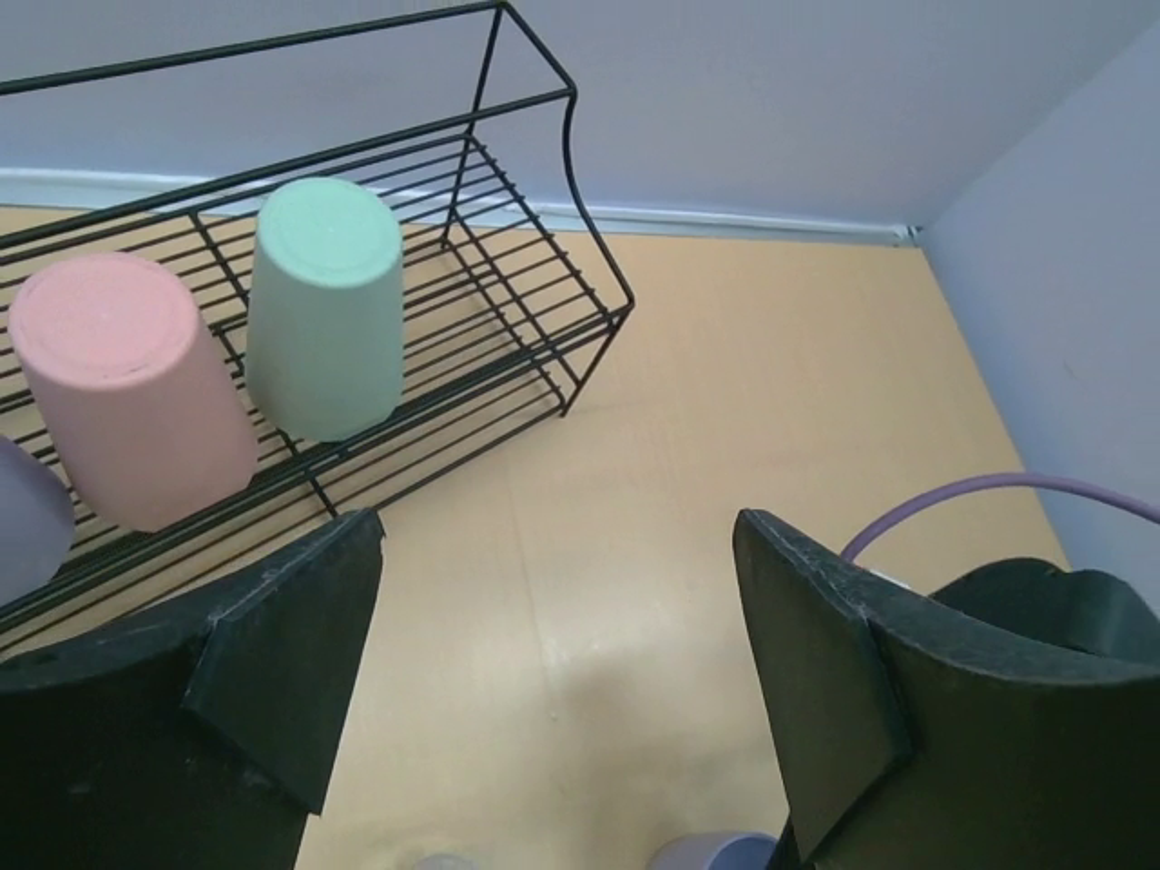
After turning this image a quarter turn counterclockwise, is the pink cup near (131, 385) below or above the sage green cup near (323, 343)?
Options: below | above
below
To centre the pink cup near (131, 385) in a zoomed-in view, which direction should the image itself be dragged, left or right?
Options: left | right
right
